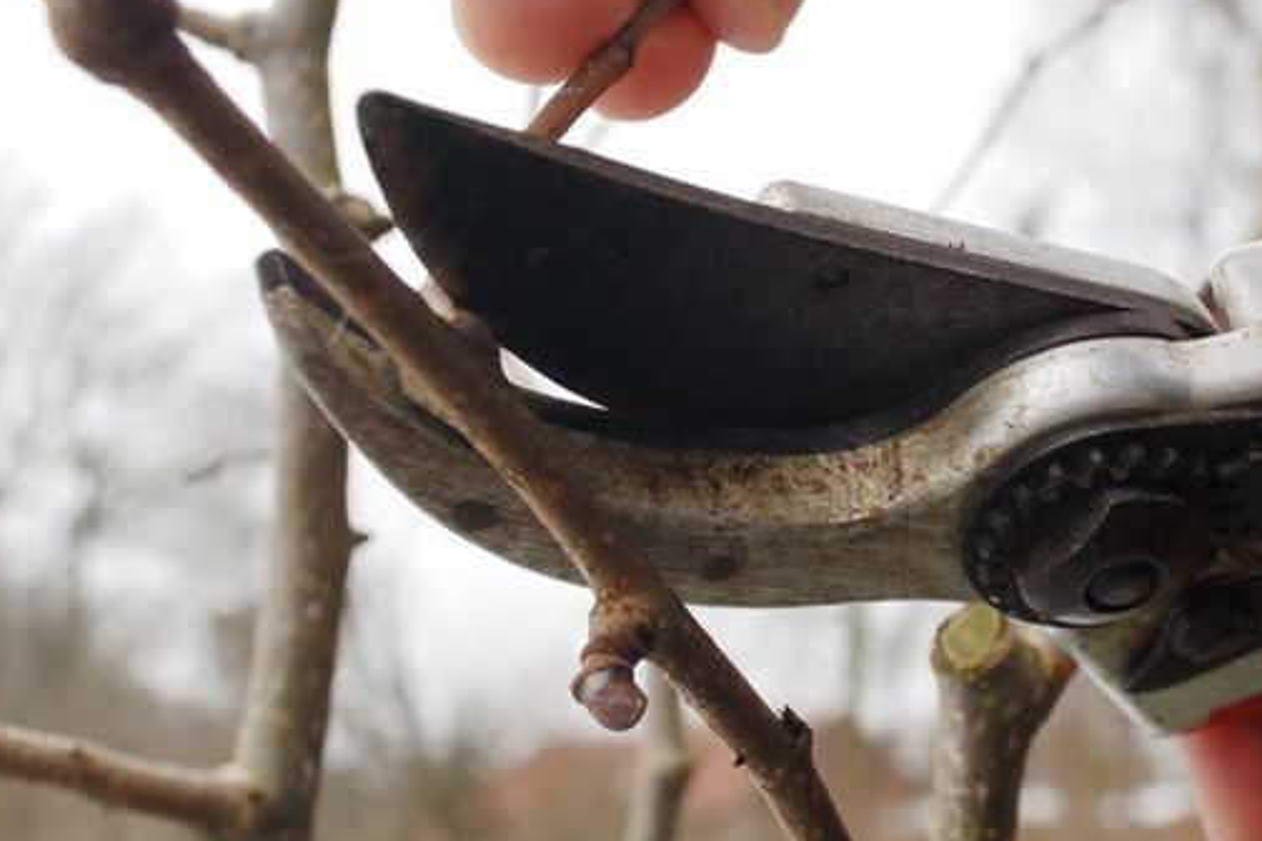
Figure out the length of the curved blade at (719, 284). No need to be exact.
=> 77mm
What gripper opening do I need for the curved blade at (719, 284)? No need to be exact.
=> 21mm
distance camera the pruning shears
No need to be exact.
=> 234mm
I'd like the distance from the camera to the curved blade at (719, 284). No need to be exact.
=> 227mm
